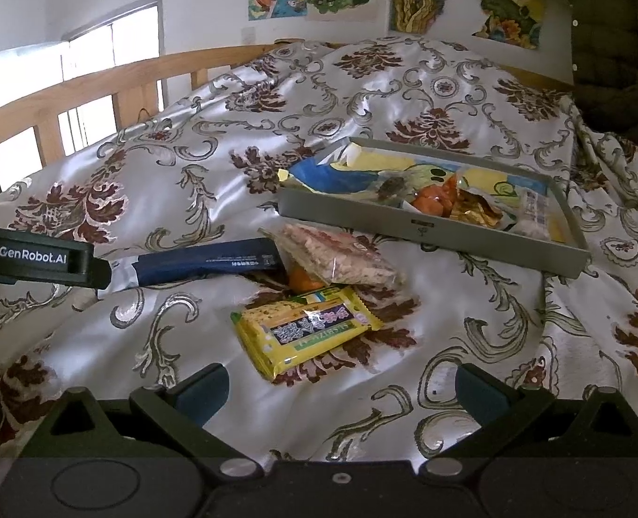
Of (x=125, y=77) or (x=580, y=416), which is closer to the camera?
(x=580, y=416)

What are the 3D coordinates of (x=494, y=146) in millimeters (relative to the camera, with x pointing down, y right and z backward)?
(-230, 343, -612)

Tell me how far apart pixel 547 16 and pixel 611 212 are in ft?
3.139

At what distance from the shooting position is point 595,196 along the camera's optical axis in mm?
443

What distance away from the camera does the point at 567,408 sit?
0.067 metres

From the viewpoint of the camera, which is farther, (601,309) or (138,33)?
(138,33)

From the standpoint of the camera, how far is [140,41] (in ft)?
4.527

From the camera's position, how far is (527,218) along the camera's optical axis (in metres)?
0.340

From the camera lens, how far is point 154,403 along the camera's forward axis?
0.073 m

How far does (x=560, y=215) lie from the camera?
394 millimetres

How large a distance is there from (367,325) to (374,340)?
0.016 metres

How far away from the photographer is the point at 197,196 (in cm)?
38.9

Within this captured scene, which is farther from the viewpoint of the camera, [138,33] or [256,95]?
[138,33]

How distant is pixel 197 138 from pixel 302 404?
42.0 centimetres

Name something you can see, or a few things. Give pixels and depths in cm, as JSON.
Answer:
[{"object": "grey rectangular tray", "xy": [436, 235], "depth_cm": 34.8}]

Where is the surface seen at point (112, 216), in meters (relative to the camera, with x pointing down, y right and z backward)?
(-0.051, -0.233, -0.346)

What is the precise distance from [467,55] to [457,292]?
772 millimetres

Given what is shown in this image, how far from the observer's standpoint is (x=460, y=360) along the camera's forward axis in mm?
246
